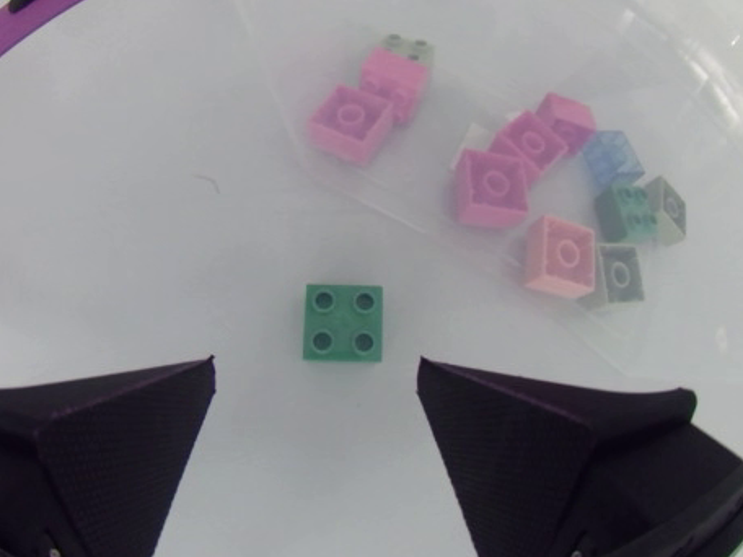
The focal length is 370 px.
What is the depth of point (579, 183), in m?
0.180
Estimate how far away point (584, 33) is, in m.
0.228
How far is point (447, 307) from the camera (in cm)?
16.5
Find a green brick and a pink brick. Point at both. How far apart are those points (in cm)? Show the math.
Green brick: pixel (344, 307), depth ≈ 14.6 cm
Pink brick: pixel (561, 241), depth ≈ 14.8 cm
Difference in the image plane ≈ 10.8 cm
Depth difference = 14.8 − 14.6 = 0.2 cm
Total distance = √(difference in the image plane² + depth difference²) = √(10.8² + 0.2²) = 10.8 cm
